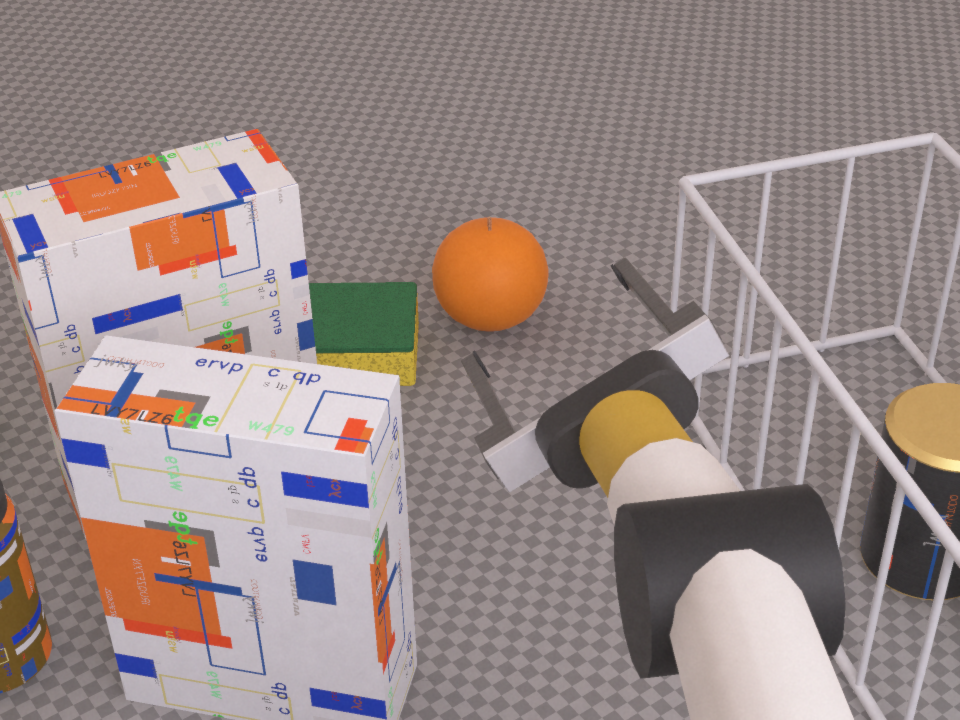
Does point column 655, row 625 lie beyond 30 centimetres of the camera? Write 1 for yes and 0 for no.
1
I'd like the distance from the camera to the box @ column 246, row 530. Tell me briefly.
Depth: 74.3 centimetres.
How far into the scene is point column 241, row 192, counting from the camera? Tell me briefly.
85.0 centimetres from the camera.
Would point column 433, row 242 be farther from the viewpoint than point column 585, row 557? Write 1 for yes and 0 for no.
1
